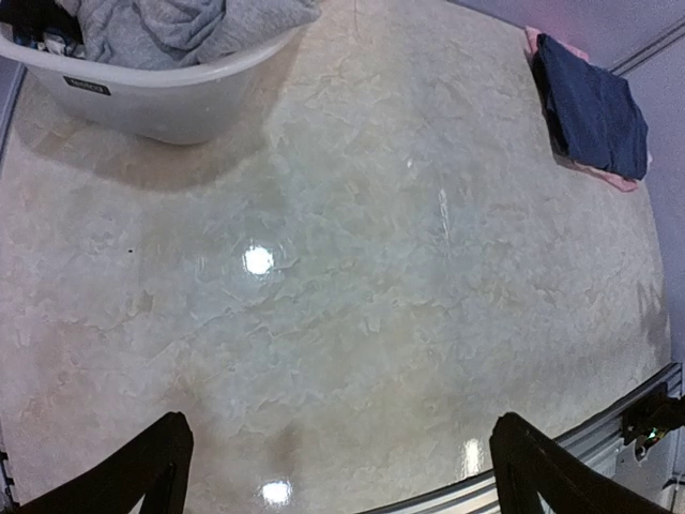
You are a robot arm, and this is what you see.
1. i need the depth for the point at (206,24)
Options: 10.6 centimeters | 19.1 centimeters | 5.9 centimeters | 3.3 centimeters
19.1 centimeters
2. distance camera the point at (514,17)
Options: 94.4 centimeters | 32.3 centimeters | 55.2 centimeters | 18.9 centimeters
55.2 centimeters
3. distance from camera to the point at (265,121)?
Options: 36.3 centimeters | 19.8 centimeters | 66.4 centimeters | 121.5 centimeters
36.3 centimeters
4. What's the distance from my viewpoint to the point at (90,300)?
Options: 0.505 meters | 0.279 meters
0.279 meters
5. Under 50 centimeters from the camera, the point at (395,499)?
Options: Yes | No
Yes
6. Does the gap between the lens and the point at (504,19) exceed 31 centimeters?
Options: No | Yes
Yes
